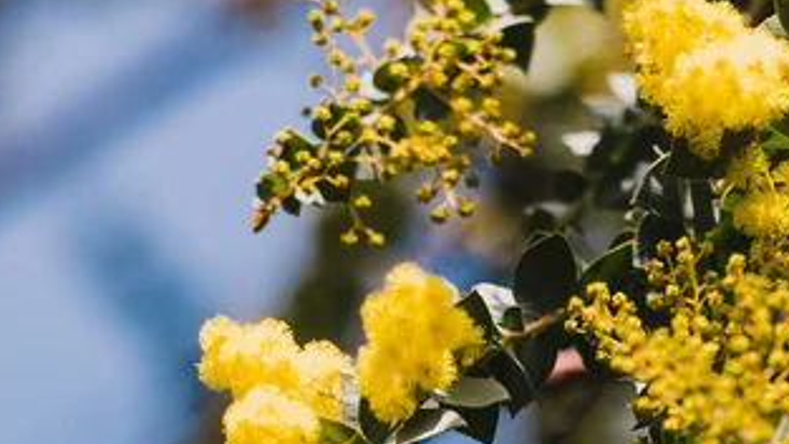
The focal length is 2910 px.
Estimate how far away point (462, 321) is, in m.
0.368
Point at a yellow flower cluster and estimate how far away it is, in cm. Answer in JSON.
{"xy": [722, 394], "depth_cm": 34.4}
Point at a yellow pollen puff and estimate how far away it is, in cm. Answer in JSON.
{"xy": [709, 66], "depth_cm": 35.8}
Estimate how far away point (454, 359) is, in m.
0.370
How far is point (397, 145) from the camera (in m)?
0.386
